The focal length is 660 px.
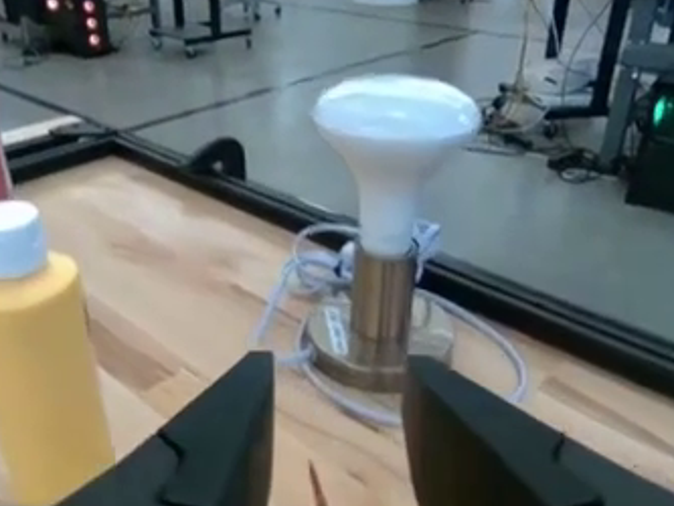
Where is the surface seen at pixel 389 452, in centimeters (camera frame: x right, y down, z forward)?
(2.9, 11.2, 37.0)

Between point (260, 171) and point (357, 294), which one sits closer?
point (357, 294)

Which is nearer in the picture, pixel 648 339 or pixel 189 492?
pixel 189 492

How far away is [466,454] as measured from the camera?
0.080 m

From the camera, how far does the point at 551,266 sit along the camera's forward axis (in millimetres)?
2250

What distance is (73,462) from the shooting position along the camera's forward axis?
0.290 m

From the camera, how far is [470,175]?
116.19 inches

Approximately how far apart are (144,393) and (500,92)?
353.3 cm

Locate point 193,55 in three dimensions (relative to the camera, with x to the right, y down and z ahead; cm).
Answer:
(-104.3, -142.6, 471.5)

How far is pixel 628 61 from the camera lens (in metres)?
2.692

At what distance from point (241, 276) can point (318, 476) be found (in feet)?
0.717

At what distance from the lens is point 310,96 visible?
3.932m

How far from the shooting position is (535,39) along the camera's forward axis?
373.2cm

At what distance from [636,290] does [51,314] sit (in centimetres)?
215.0

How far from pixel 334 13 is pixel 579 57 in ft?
9.202

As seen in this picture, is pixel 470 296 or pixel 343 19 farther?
pixel 343 19

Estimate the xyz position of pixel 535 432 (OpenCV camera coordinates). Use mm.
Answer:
(23, 21, 78)

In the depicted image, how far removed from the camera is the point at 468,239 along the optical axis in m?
2.404

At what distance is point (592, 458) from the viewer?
2.87 inches

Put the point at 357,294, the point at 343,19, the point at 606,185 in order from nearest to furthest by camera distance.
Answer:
the point at 357,294 < the point at 606,185 < the point at 343,19

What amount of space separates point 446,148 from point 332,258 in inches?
7.21

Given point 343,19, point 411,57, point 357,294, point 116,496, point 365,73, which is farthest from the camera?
point 343,19

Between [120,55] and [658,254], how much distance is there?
12.534 ft
